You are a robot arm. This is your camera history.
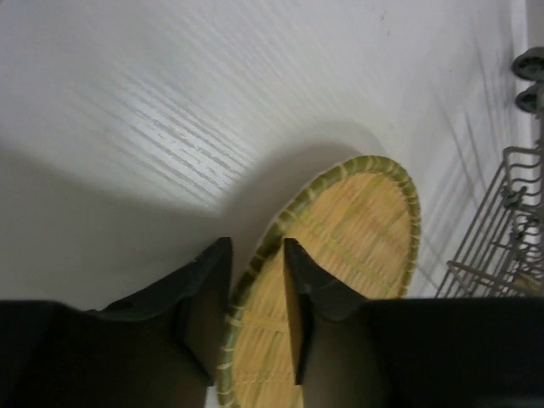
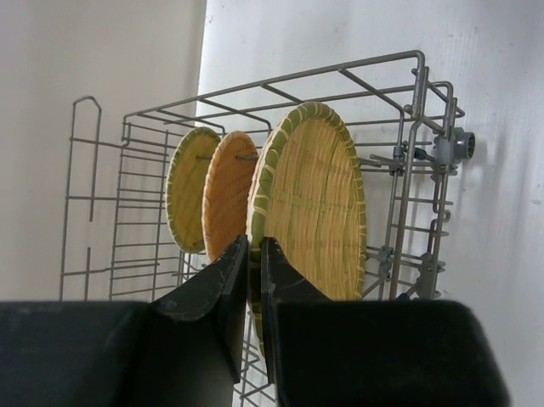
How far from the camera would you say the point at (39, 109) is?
Around 522 mm
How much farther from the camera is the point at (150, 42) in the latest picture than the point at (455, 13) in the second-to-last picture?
412 mm
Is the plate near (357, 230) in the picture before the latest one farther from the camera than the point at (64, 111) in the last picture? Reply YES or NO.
NO
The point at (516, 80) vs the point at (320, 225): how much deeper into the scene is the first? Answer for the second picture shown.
Around 85 mm
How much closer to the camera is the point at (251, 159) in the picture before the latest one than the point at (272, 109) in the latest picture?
393 mm
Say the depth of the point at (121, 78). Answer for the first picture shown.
Around 103 mm
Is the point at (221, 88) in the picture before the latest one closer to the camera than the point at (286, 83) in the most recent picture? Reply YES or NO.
YES
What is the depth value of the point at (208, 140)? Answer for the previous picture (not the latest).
Around 130 mm
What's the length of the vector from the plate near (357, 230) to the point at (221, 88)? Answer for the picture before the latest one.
Around 118 mm
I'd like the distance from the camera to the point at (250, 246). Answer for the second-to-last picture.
Around 161 mm
